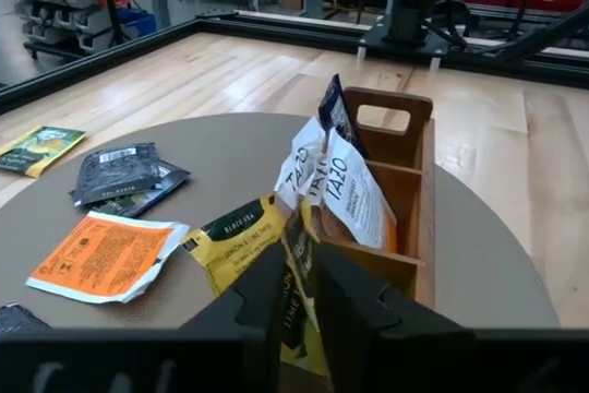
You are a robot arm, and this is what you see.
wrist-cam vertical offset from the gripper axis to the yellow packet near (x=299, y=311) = Down by 19 millimetres
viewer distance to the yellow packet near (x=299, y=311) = 116 millimetres
